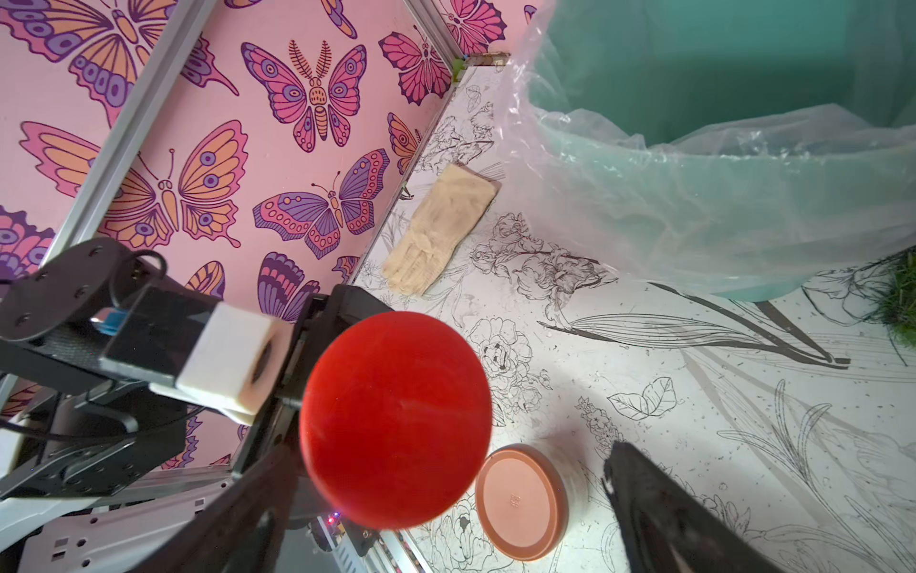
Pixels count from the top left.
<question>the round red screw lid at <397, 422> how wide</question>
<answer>0.059 m</answer>
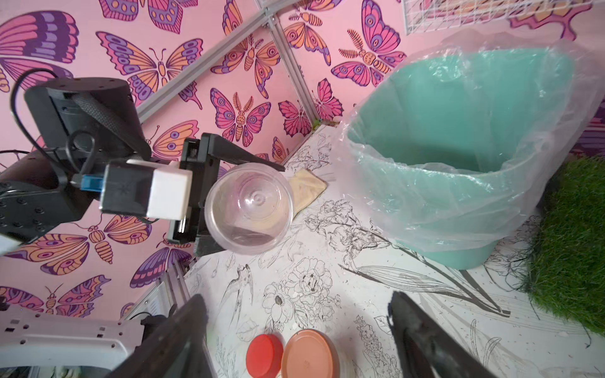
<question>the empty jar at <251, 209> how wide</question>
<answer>0.067 m</answer>
